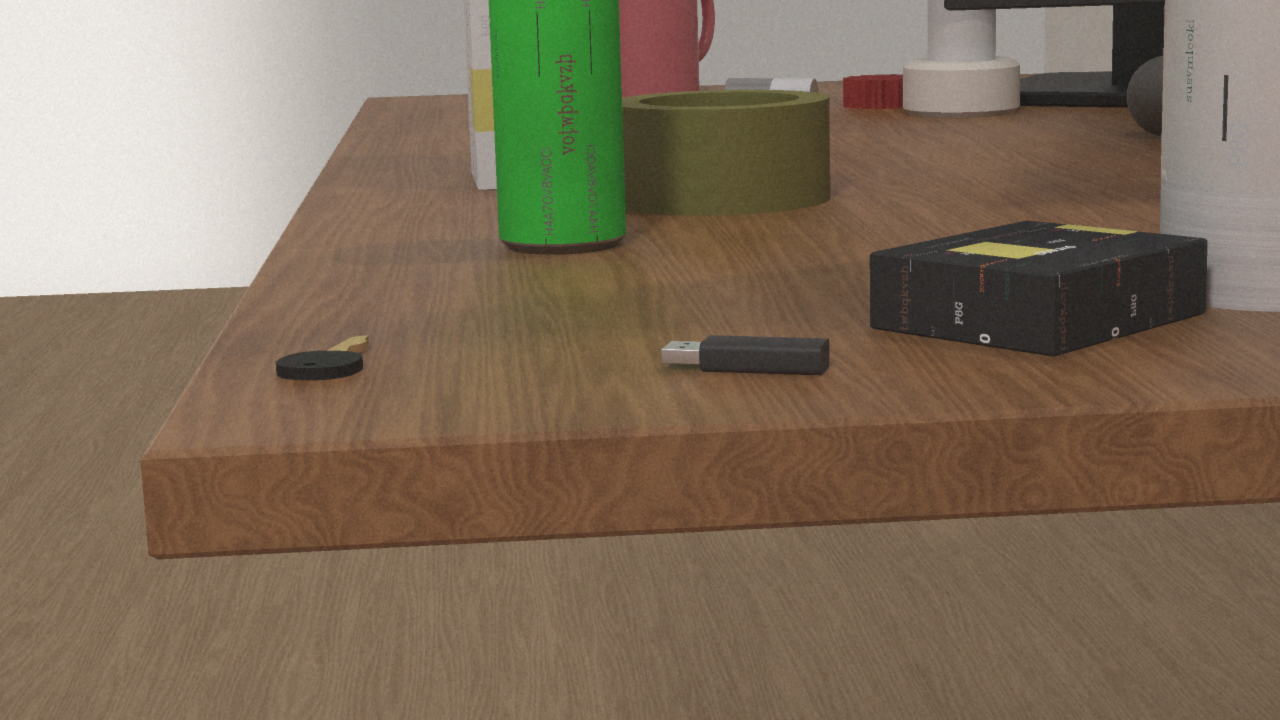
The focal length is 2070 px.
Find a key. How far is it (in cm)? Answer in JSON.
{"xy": [324, 362], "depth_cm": 62.9}
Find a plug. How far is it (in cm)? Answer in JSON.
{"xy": [752, 354], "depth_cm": 61.0}
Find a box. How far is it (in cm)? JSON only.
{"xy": [1038, 286], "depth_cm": 62.3}
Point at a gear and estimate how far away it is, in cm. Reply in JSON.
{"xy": [873, 91], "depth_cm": 141.7}
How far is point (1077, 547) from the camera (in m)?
3.111
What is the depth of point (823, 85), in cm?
162.2
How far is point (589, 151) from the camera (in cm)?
83.2
